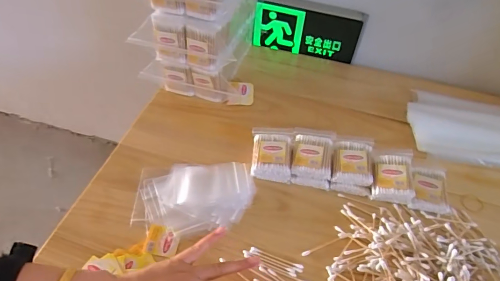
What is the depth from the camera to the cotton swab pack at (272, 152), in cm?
56.4
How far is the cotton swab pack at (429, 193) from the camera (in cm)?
52.6
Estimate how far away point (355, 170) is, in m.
0.535
